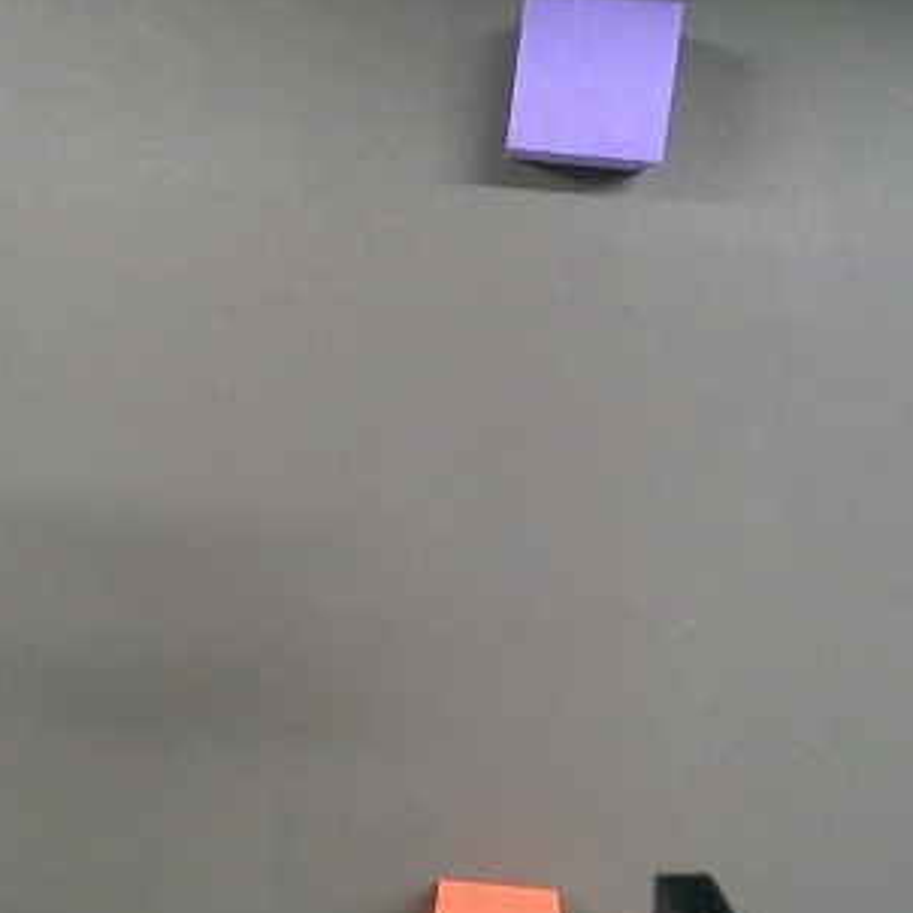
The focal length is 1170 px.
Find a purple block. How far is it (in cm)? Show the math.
Position in the image: (594, 52)
Endpoints: (517, 73), (674, 88)
Size in pixels = sqrt((674 - 517)^2 + (88 - 73)^2) = 158 px
Real size: about 6.1 cm
Depth = focal length * real size / size in pixels = 1170 * 6.1 / 158 = 45.2 cm
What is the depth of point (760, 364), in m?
0.521
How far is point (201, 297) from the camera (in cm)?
54.5
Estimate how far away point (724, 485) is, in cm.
53.4
